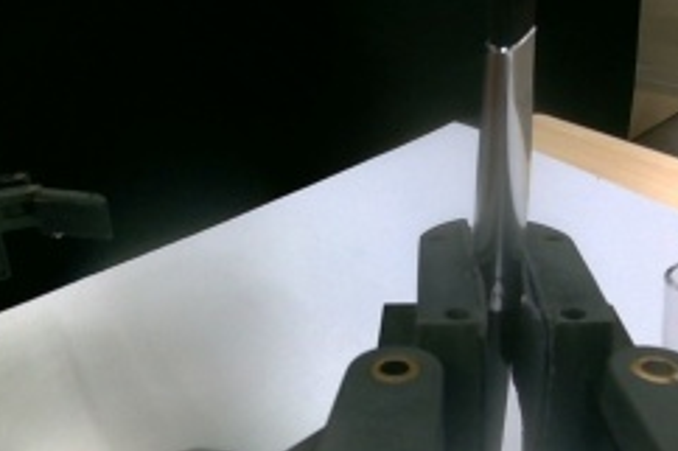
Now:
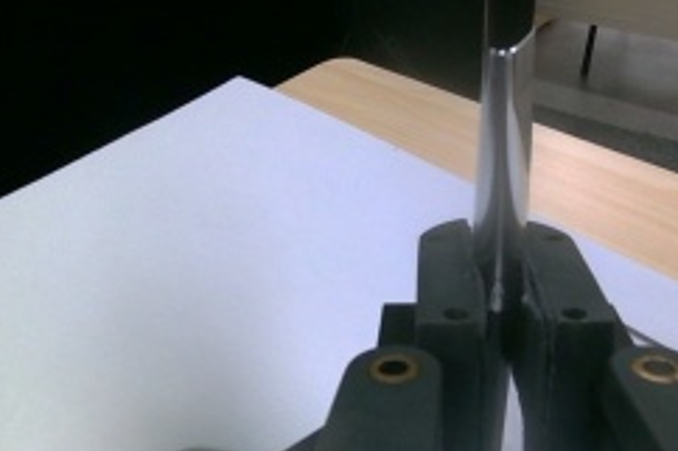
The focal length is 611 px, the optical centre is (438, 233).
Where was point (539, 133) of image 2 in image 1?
out of view
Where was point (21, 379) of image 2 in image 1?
[329, 311]
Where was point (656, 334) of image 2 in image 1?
out of view
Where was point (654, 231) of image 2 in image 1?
out of view
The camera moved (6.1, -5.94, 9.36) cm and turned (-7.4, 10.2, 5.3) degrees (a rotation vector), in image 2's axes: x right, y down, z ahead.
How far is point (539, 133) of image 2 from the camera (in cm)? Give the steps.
Same point in image 1: out of view, so can't triangulate
Depth by eye ≈ 42.6 cm
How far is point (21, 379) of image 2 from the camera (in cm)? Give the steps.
Same point in image 1: (329, 311)
Lens distortion: small
Without the rotation = (329, 311) rotated by (7.4, -10.2, -5.3) degrees = (218, 249)
Parallax in x = 218 - 21 = 197 px
Pixels from centre = 218 - 438 = -220 px
Depth = (focal length × move right - pixels from centre × move ahead) / parallax = (611 × 6.1 - (-220) × 9.36) / 197 = (3727.1 - (-2059.2)) / 197 = 5786.3 / 197 = 29.4 cm
